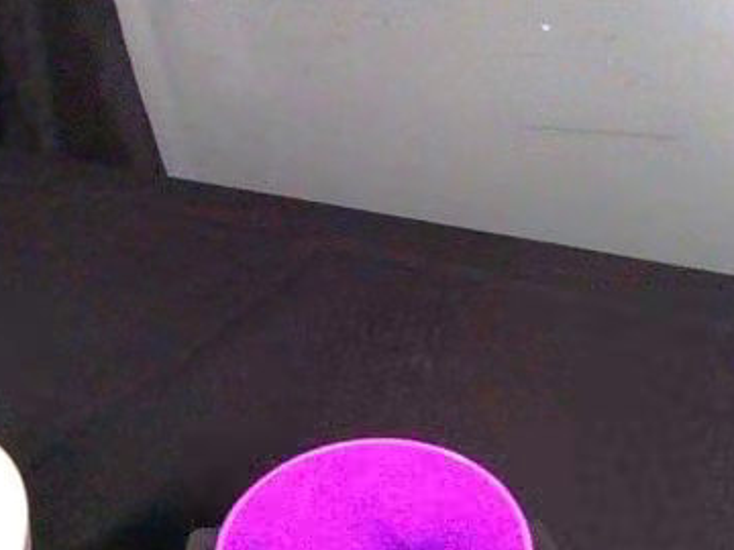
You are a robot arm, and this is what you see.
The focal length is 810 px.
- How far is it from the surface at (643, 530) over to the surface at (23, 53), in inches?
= 32.9
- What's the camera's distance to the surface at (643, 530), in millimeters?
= 269
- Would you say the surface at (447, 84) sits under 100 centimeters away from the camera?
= yes
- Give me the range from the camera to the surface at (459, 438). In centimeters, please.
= 31.4
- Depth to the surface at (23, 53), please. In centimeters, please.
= 87.1
